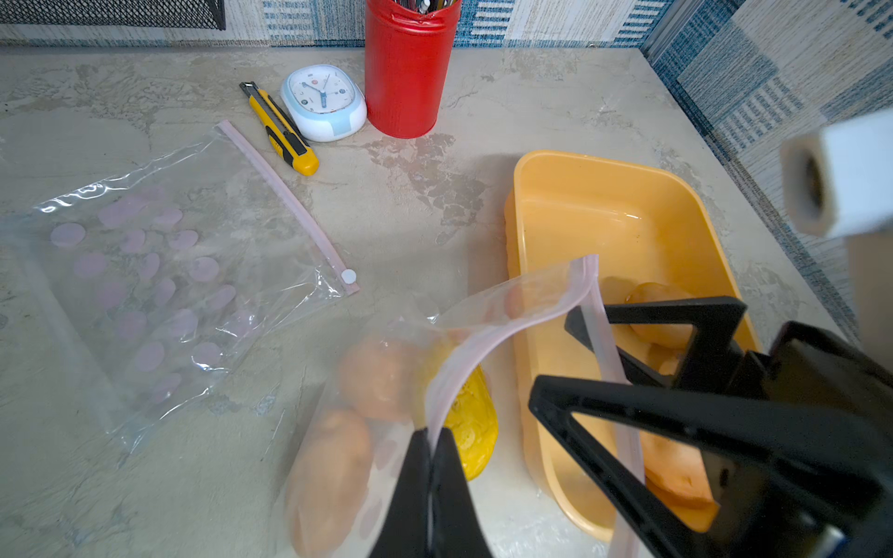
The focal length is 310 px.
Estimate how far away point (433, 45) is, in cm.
33.6
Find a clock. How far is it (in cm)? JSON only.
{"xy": [323, 99], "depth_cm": 40.1}
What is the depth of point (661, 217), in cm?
42.0
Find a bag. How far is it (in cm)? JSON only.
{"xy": [181, 256], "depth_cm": 32.2}
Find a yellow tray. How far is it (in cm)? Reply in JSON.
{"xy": [624, 212], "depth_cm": 43.9}
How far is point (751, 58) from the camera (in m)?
0.54
